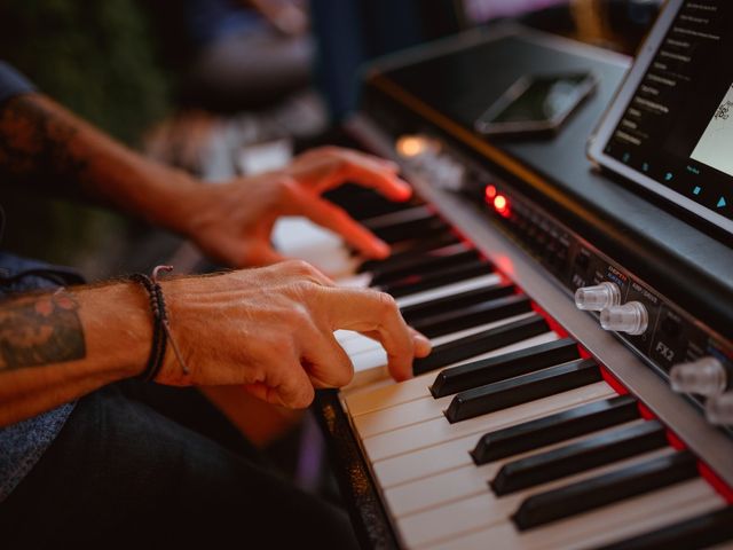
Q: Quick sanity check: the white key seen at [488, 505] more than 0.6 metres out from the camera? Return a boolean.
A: False
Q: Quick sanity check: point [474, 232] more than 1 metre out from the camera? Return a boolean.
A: False
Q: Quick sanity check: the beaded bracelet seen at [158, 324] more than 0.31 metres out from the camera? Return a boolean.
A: True
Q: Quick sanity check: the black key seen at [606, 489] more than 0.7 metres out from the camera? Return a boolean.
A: False
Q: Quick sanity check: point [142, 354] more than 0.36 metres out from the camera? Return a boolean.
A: True
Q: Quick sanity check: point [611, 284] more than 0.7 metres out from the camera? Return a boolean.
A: False
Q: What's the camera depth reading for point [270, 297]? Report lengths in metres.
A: 0.509 metres.
